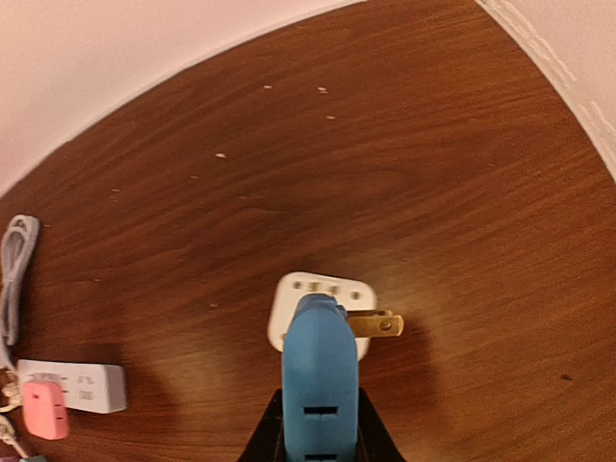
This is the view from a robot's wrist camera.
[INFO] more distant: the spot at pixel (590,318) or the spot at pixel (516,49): spot at pixel (516,49)
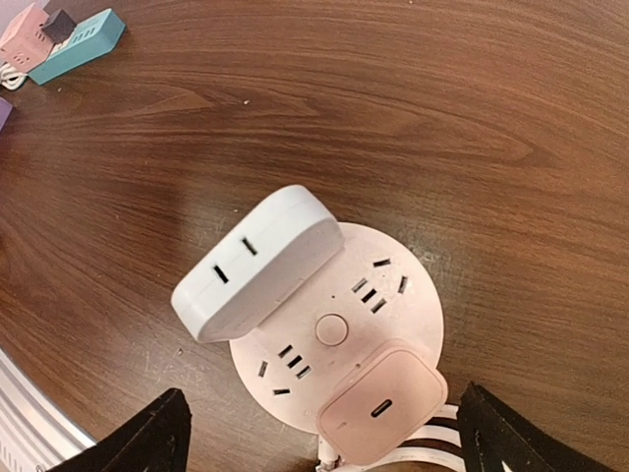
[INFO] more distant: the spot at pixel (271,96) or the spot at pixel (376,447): spot at pixel (271,96)
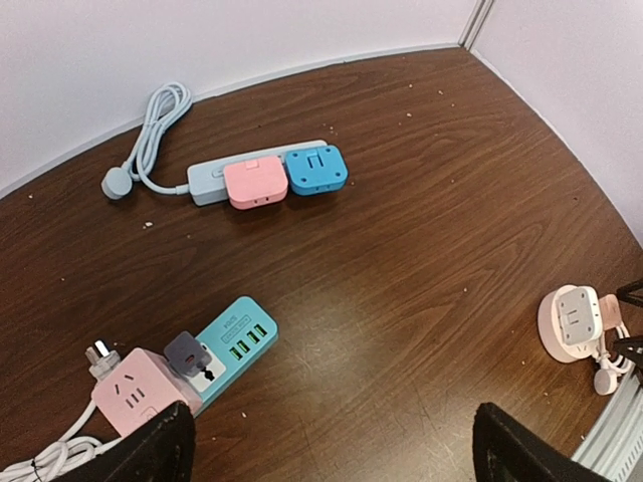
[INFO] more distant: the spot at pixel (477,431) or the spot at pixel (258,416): spot at pixel (258,416)
